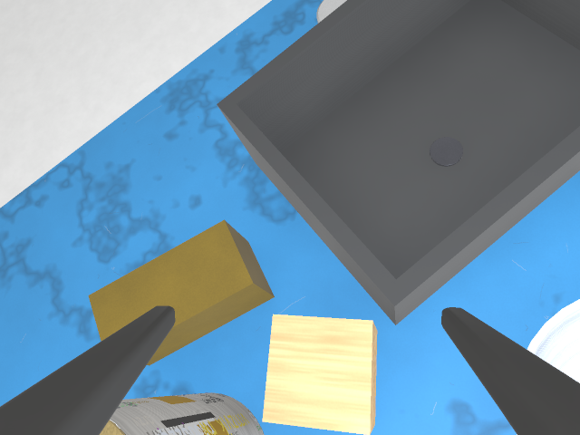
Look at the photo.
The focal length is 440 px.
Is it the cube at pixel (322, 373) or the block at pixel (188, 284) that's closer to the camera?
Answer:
It's the cube.
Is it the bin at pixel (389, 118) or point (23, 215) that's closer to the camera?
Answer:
It's the bin at pixel (389, 118).
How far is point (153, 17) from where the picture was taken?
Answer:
Its depth is about 1.647 m.
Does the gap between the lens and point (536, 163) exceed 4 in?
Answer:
yep
